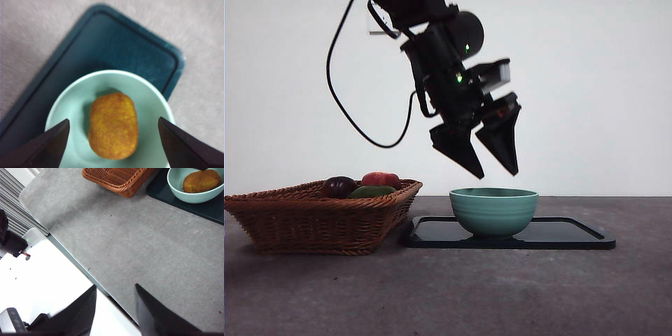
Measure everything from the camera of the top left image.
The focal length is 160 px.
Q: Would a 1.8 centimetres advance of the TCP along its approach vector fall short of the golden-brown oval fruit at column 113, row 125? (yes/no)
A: Yes
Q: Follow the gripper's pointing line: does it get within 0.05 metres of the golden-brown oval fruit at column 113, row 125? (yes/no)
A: Yes
